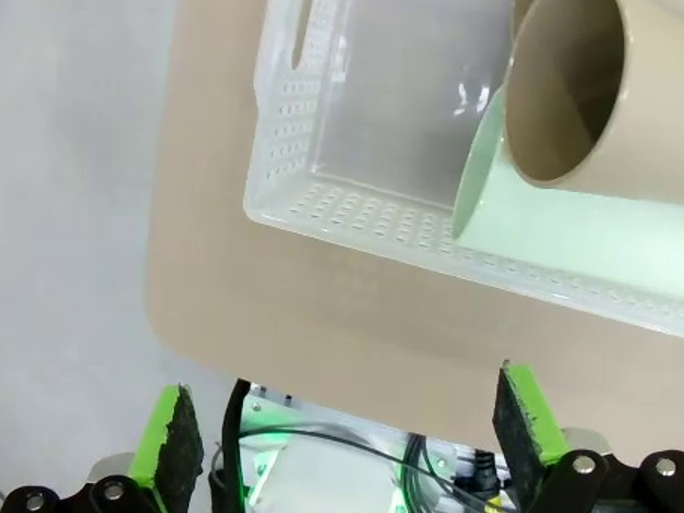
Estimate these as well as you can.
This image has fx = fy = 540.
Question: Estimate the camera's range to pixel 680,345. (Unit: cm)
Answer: 32.7 cm

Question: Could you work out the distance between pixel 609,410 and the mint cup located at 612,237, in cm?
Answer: 17.3 cm

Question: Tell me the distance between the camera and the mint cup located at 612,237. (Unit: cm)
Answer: 24.7 cm

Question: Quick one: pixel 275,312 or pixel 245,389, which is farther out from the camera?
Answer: pixel 245,389

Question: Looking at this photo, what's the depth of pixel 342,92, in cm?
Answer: 32.8 cm

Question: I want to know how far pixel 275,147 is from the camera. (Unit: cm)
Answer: 28.9 cm

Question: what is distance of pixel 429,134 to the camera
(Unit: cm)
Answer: 32.4 cm

